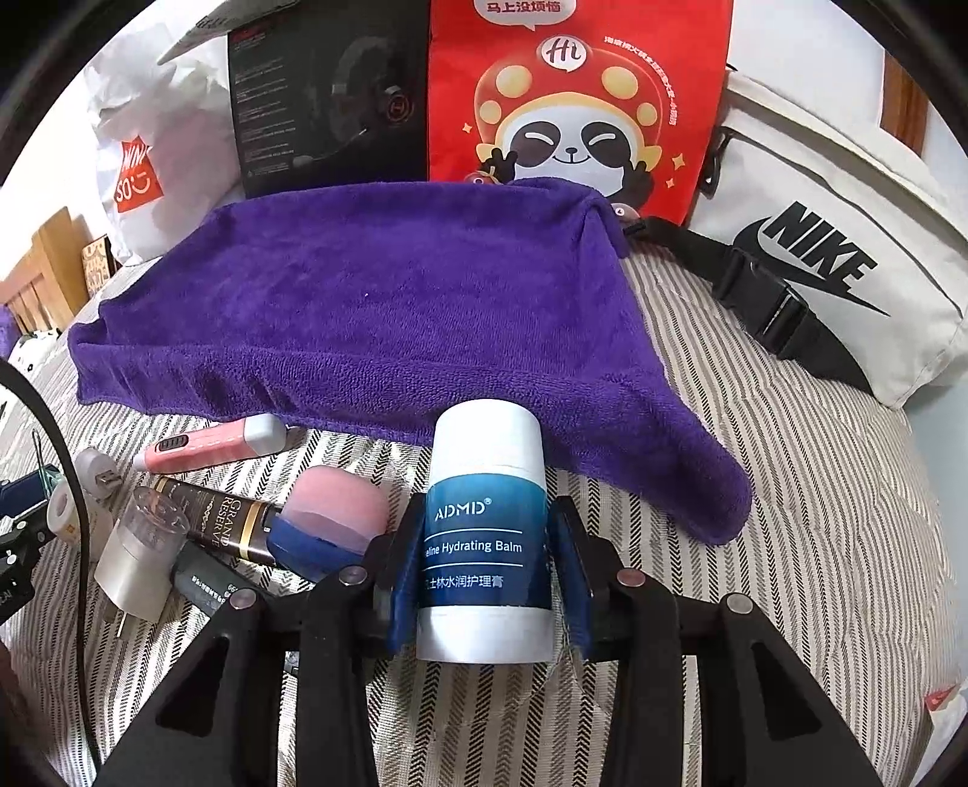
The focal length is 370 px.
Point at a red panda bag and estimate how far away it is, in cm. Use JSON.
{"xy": [546, 110], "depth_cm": 20.9}
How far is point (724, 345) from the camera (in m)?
0.199
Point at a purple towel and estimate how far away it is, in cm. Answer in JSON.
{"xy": [361, 310], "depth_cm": 18.8}
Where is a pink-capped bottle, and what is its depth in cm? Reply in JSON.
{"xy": [257, 435], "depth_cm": 12.3}
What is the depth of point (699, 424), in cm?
11.2
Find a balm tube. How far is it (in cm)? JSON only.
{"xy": [485, 580], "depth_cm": 7.9}
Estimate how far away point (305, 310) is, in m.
0.189
